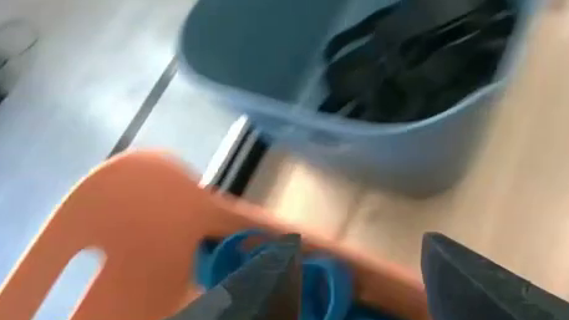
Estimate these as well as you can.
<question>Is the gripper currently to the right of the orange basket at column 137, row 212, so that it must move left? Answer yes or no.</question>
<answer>Yes.</answer>
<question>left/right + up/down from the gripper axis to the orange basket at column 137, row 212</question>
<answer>Left: 121 millimeters, then down: 39 millimeters.</answer>
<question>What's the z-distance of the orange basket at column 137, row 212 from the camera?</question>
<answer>231 millimeters.</answer>
